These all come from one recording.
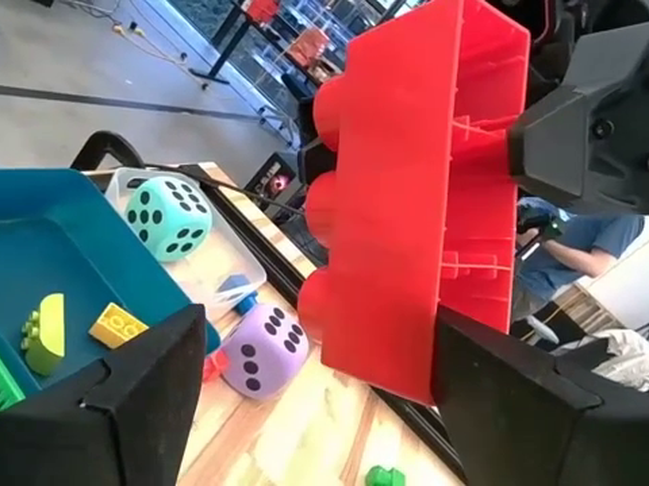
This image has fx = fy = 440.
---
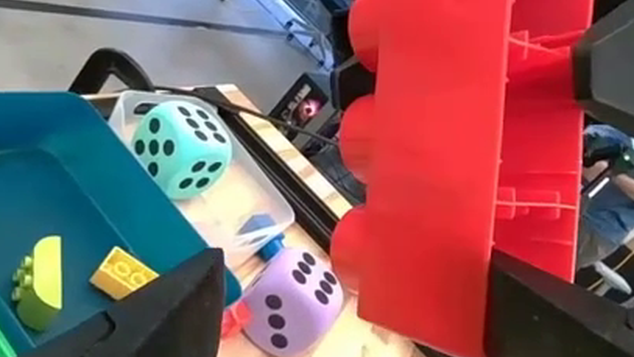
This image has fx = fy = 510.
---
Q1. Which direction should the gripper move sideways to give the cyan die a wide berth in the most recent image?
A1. right

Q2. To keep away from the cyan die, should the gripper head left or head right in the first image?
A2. right

